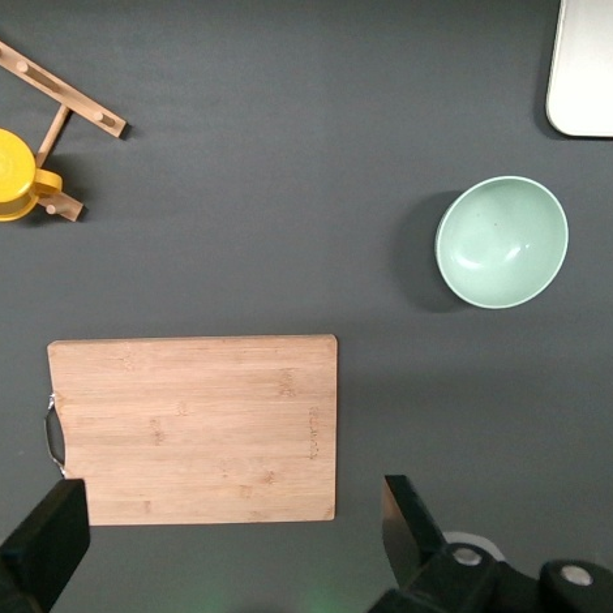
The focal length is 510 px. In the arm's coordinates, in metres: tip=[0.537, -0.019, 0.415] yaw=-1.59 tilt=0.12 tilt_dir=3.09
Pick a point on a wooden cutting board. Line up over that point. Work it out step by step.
Wooden cutting board: pixel (196, 429)
Going straight down, the gripper lands at: (260, 295)
Error right in the image ≈ -0.080 m
Error up in the image ≈ -0.159 m
Image right, in the arm's axes = (cos(yaw), sin(yaw)) = (cos(-1.59), sin(-1.59)) = (-0.019, -1.000)
Image up, in the arm's axes = (-sin(yaw), cos(yaw)) = (1.000, -0.019)
Move = error right × image right + error up × image up = -0.080 × (-0.019, -1.000) + (-0.159) × (1.000, -0.019) = (-0.157, 0.083) m
New position = tip + move = (0.537, -0.019) + (-0.157, 0.083) = (0.380, 0.064) m
Length of the move = √((-0.157)² + 0.083²) = 0.178 m
Already lined up (within 0.02 m)? 0.178 ≥ 0.02, so no
